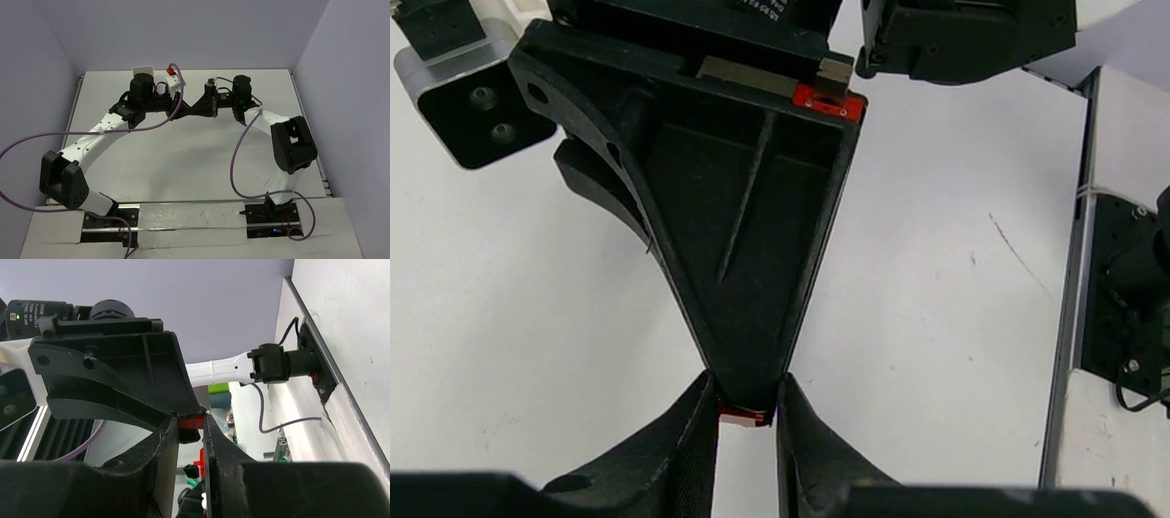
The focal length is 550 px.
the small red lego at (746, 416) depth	0.109 m
